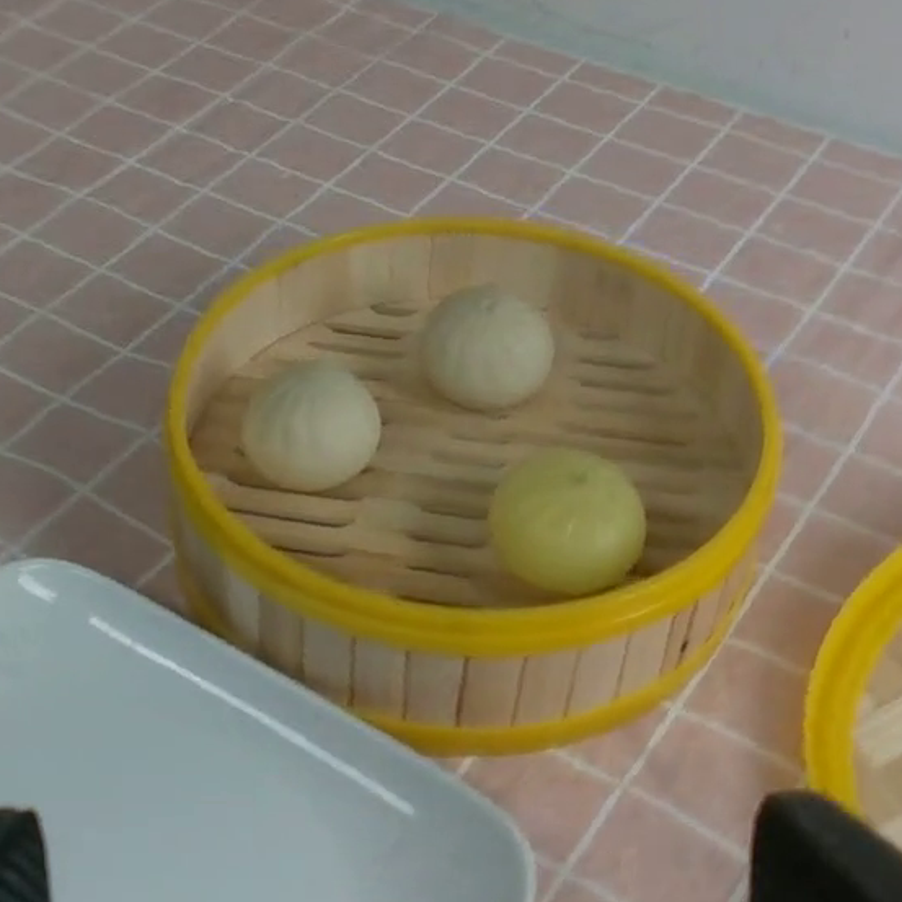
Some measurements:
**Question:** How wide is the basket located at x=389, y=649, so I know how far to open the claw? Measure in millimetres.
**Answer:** ~203 millimetres

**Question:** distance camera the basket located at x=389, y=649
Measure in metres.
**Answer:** ~0.474 metres

